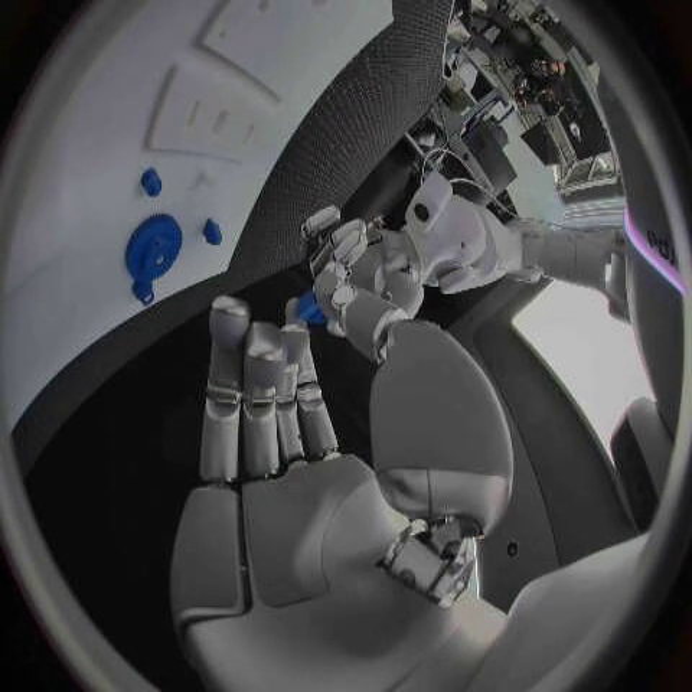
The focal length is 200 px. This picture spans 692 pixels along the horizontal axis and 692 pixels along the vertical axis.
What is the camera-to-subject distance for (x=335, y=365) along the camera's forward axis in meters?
1.255

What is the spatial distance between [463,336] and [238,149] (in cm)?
280.3

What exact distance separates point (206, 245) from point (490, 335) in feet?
8.534

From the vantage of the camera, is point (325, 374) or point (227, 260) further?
point (325, 374)

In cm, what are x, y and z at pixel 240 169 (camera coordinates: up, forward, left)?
(15.5, 16.2, 11.0)

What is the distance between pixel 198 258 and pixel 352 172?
40.3 centimetres

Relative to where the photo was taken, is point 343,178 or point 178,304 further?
point 343,178

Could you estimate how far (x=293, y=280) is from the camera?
131.4cm

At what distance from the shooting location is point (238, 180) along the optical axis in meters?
0.174

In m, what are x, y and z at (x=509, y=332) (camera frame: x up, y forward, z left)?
(0.120, 1.673, -1.897)

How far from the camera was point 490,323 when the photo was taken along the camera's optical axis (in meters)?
1.976

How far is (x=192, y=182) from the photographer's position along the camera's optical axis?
0.122 meters

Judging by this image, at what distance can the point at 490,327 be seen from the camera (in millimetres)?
1945

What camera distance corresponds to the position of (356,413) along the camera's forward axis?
1197 millimetres

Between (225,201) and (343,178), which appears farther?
(343,178)

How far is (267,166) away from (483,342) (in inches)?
99.54

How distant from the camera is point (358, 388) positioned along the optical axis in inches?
52.34

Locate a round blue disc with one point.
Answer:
[153, 250]
